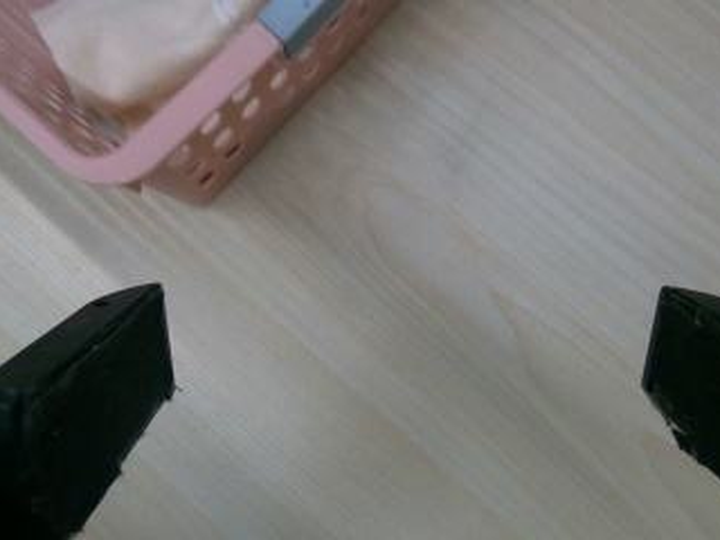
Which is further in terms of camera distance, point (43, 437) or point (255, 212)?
point (255, 212)

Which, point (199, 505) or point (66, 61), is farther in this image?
point (199, 505)

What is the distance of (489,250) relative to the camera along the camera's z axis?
210 millimetres

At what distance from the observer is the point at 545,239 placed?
20.9 centimetres

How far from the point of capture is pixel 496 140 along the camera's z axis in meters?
0.213

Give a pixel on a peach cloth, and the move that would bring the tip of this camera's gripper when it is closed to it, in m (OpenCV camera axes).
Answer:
[129, 43], offset (-0.091, -0.086, 0.060)

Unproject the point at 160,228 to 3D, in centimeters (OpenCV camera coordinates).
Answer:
(-8.7, -1.8, 21.5)

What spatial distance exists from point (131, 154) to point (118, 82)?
0.061m

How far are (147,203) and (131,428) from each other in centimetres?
16.3

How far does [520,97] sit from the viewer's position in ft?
0.704

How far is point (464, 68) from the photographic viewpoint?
0.217 meters

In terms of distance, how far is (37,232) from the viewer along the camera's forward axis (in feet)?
0.711

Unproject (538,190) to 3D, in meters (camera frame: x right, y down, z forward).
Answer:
(0.078, -0.035, 0.211)

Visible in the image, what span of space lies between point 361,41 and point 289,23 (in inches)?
3.72

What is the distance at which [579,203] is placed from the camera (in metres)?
0.210

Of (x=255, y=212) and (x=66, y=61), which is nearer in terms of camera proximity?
(x=66, y=61)

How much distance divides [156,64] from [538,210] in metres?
0.161

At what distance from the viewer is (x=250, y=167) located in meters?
0.216
